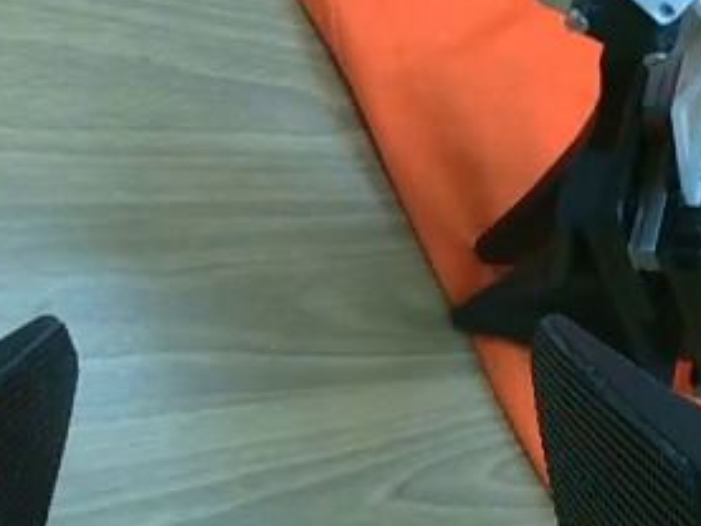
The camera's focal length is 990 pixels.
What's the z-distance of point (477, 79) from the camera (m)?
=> Its depth is about 0.395 m.
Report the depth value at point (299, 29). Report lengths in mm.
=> Point (299, 29) sits about 349 mm away.
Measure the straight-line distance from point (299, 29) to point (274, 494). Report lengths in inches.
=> Roughly 6.3 in in a straight line.
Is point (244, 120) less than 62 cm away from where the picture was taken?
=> yes
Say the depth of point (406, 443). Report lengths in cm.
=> Looks like 33.7 cm.
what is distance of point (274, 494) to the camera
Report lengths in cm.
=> Around 30.4 cm.
